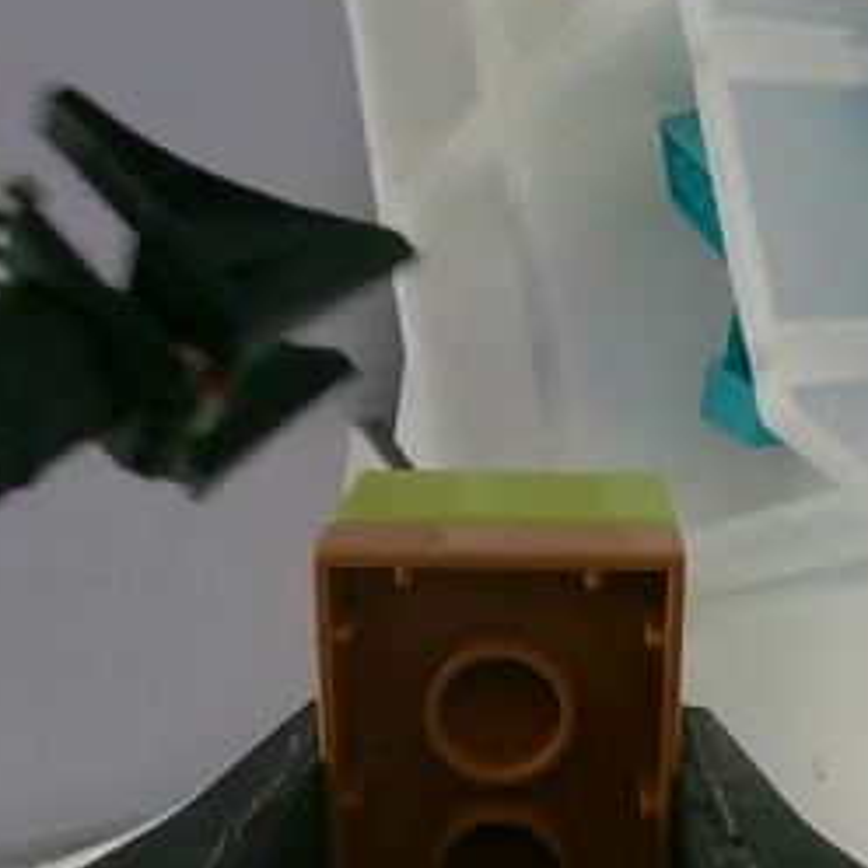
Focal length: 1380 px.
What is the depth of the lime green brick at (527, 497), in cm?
13.5
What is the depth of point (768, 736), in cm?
52.3
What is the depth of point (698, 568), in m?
0.482
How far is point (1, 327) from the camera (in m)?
0.398
